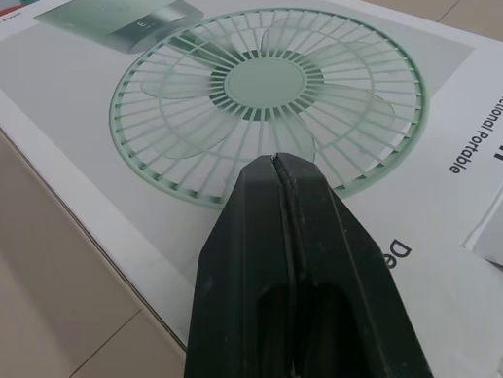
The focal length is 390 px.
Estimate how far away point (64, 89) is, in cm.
14.4
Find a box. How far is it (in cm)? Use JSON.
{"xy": [140, 83], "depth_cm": 14.3}
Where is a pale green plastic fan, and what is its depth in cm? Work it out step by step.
Position in the image: (305, 83)
Opposite edges: (110, 119), (424, 92)
Span in the image = √((424 − 110)² + (119 − 92)²) = 315 px
Physical span ≈ 10.6 cm
Depth = focal length × physical span / span in the image = 390 × 10.6 / 315 = 13.1 cm
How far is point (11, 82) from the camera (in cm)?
15.1
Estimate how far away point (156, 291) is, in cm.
8.8
